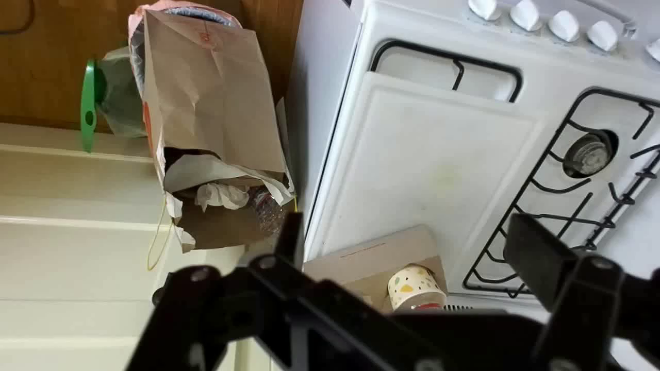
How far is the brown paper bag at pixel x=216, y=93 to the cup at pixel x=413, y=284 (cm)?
About 46.7 centimeters.

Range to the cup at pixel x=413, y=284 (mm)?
About 558 millimeters.

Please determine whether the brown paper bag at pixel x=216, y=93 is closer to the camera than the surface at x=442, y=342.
No.

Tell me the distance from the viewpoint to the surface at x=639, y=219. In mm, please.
About 737 millimeters.

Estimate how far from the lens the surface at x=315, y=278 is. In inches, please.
About 24.0 inches.

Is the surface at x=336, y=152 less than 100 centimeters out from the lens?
Yes.

